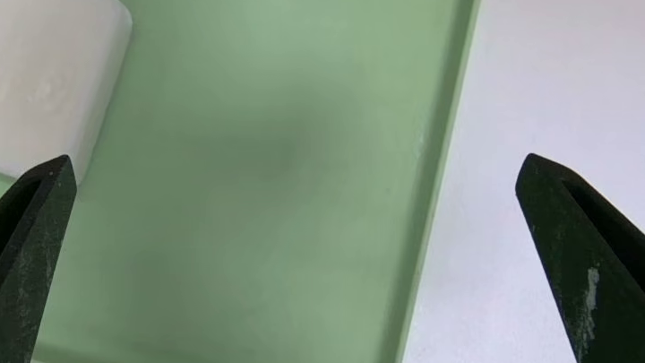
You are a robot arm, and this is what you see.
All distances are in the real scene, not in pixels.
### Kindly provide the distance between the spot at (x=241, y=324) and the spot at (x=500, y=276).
Best guess: 11.5 centimetres.

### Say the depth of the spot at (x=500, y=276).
Around 26.5 centimetres.

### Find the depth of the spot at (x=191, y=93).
Close to 25.8 centimetres.

